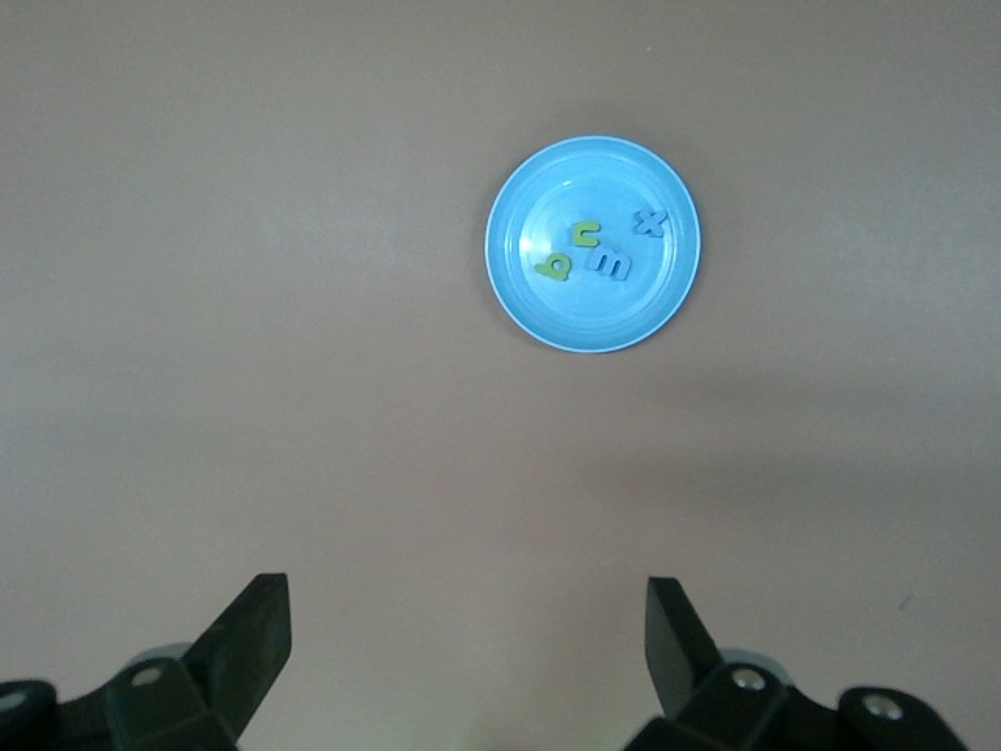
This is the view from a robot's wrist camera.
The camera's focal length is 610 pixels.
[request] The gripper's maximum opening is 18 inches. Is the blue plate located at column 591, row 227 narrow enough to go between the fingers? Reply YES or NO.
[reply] YES
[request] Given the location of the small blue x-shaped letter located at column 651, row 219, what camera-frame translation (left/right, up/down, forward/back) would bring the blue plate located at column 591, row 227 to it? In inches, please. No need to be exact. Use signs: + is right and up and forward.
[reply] 2, 0, 0
